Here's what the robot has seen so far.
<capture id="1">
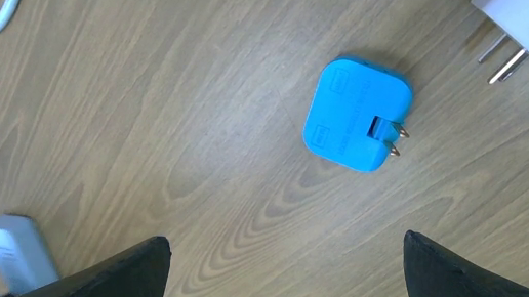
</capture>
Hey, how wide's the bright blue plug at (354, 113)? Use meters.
0.061 m

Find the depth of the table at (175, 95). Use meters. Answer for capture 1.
0.293 m

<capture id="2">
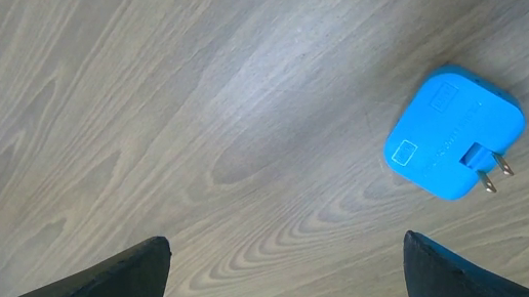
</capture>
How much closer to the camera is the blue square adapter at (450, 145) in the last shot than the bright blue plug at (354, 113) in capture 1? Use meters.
0.033 m

